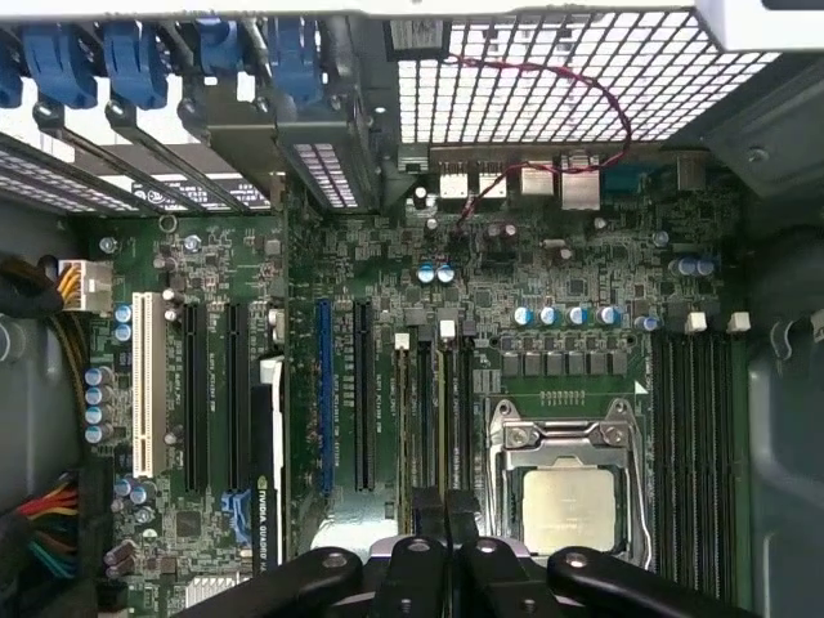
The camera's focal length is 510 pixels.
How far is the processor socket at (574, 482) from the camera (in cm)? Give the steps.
True size ~ 7.5 cm
Opposite edges: (486, 482), (641, 482)
Size in the image = 641 - 486 = 155 px
Distance = focal length * true size / size in the image = 510 * 7.5 / 155 = 24.7 cm
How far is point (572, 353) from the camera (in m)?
0.243
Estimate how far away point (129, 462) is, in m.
0.241
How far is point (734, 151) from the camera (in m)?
0.193
